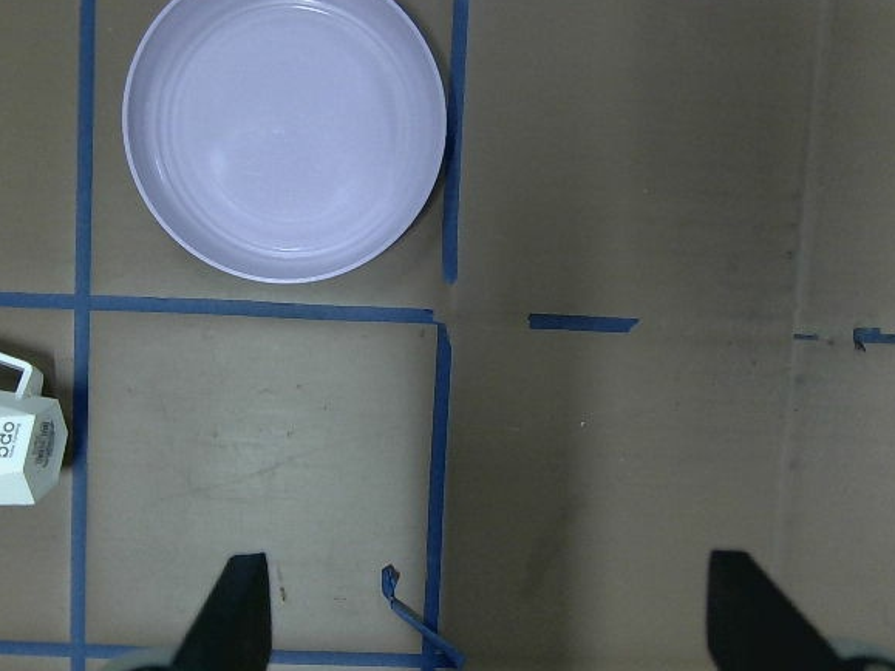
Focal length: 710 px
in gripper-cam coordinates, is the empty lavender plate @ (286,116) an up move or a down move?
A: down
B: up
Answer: B
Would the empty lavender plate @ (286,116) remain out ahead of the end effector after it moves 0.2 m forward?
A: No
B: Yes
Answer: B
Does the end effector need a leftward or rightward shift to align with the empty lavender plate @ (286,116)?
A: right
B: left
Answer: B
